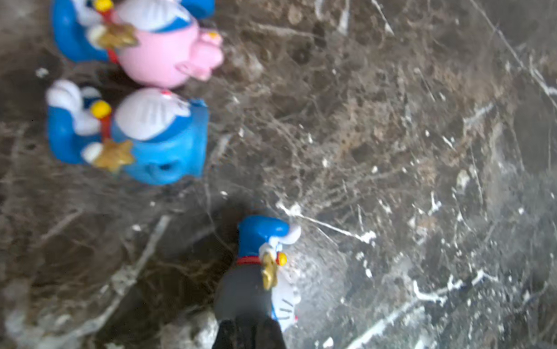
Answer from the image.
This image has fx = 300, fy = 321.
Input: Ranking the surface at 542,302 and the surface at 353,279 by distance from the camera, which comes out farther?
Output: Comparing the surface at 542,302 with the surface at 353,279, the object at greater depth is the surface at 542,302.
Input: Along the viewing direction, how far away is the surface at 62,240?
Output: The depth of the surface at 62,240 is 9.3 cm.
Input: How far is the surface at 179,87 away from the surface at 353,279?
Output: The vector from the surface at 179,87 to the surface at 353,279 has a length of 12.0 cm.
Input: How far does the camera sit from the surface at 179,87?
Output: In this image, the depth of the surface at 179,87 is roughly 11.6 cm.
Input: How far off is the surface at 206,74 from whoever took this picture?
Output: Looking through the camera, the surface at 206,74 is about 9.4 cm away.
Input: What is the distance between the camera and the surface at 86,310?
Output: The camera is separated from the surface at 86,310 by 9.6 cm.
